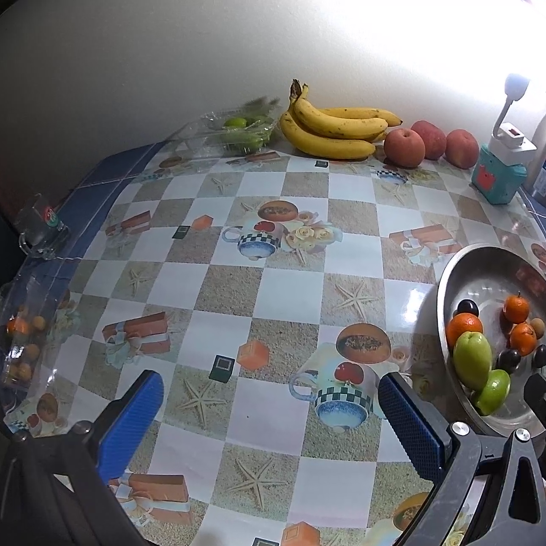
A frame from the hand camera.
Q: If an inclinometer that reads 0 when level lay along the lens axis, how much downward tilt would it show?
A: 55°.
